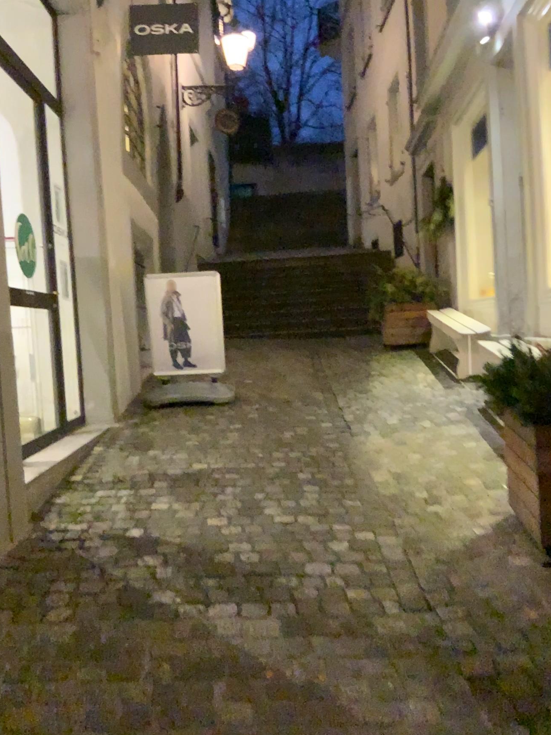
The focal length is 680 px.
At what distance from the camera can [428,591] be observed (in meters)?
2.51

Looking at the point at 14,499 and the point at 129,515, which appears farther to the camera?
the point at 129,515

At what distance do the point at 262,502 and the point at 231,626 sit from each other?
118 centimetres

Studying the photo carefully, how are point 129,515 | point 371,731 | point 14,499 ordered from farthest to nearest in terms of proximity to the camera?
point 129,515 → point 14,499 → point 371,731

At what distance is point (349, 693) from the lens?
6.38ft

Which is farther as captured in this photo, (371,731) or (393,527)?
(393,527)

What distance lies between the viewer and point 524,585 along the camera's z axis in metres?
2.49

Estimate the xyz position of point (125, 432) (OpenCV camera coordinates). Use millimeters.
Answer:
(-1073, 467, 4855)

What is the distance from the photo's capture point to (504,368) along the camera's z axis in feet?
8.84

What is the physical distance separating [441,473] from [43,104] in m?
3.54

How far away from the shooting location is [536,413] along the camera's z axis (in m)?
2.53

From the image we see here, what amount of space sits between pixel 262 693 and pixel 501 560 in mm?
1191

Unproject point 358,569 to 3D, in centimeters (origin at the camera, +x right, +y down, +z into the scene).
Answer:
(33, 80, 270)

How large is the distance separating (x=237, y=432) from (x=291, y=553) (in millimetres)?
2018

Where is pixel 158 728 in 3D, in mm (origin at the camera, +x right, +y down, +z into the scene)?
(-311, 955, 1802)

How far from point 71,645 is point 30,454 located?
186 centimetres

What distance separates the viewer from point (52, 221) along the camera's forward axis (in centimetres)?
467

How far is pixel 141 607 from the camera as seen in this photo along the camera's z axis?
7.96ft

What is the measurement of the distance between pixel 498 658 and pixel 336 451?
2.27 m

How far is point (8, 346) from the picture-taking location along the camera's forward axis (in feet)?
9.89

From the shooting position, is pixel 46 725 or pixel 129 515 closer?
pixel 46 725

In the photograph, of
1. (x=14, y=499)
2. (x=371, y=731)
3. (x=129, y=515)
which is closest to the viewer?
(x=371, y=731)

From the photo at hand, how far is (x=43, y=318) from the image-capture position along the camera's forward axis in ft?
14.6
